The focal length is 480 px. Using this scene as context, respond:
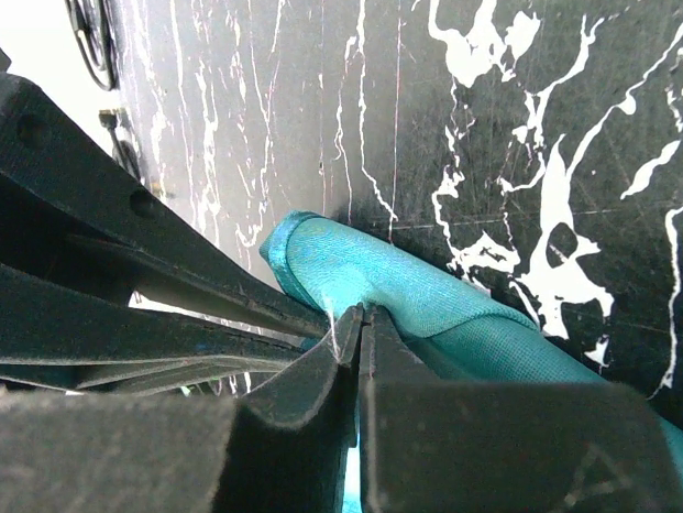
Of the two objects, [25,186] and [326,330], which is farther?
[326,330]

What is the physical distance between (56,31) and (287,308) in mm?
537

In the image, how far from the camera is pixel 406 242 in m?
0.136

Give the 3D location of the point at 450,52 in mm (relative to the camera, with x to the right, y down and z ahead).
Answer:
(24, -46, 104)

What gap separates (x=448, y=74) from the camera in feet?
0.351

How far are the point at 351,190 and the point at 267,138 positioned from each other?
0.064m

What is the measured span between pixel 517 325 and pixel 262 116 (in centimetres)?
14.1

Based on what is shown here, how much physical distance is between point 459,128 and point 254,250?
16.1 centimetres

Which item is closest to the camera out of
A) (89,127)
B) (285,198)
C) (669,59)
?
(669,59)

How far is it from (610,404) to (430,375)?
2.23 inches

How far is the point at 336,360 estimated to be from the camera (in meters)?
0.098

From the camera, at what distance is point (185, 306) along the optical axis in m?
0.180

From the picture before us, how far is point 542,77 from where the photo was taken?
0.086 meters

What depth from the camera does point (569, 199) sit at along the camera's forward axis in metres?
0.088

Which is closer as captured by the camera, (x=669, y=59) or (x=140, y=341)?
(x=669, y=59)

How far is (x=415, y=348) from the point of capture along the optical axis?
122 mm

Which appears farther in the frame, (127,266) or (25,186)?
(127,266)

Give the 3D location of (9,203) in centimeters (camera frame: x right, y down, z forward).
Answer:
(-8.0, -1.3, 12.3)

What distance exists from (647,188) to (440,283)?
52 mm

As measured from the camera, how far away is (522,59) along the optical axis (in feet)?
0.292

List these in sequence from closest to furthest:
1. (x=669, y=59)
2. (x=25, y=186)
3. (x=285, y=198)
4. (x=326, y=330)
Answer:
(x=669, y=59)
(x=25, y=186)
(x=326, y=330)
(x=285, y=198)

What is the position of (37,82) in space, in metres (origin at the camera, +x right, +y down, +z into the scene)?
(-0.328, -0.190, 0.549)

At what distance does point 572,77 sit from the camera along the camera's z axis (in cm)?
8.1
